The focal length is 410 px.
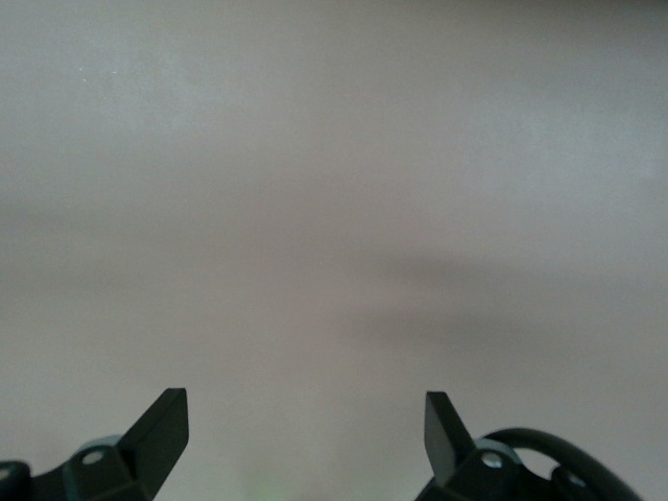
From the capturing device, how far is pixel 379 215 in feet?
1.847

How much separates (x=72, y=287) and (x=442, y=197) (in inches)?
21.05

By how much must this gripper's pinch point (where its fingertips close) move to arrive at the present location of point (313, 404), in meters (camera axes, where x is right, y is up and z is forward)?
(-0.025, -0.176, 0.459)

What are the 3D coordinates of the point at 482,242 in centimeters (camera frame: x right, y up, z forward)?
(21.0, 1.4, 58.0)

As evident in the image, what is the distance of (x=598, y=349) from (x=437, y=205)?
350 mm

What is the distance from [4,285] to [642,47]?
0.928 metres

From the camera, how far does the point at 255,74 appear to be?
51.6 centimetres

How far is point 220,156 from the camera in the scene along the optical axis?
53.5 cm

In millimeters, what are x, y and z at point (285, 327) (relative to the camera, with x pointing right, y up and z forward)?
(-75, -110, 592)

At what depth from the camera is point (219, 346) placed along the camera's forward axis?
0.594m

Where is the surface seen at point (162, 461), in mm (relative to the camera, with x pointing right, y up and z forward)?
(-56, -67, 128)

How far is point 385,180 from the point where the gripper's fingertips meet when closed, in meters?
0.427

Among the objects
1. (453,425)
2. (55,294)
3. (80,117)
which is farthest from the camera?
(55,294)

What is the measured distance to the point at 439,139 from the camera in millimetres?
545

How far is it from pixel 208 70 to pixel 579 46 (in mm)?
487

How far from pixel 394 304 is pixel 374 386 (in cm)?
13.7

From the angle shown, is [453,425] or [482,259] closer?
[453,425]

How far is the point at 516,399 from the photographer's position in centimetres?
63.8

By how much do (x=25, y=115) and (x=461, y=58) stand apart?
1.866 ft

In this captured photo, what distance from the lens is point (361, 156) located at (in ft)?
1.786

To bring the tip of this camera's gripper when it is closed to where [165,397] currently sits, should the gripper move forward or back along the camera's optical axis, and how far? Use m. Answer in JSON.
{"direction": "back", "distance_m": 0.023}

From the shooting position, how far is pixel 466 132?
1.788 ft

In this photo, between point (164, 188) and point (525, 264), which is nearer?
point (164, 188)

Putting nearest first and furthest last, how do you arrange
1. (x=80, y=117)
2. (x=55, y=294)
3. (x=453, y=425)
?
(x=453, y=425)
(x=80, y=117)
(x=55, y=294)

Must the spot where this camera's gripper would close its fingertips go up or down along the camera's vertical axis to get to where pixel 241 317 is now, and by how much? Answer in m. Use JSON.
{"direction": "down", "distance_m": 0.036}

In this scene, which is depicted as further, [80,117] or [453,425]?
[80,117]

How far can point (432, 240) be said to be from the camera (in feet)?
1.888
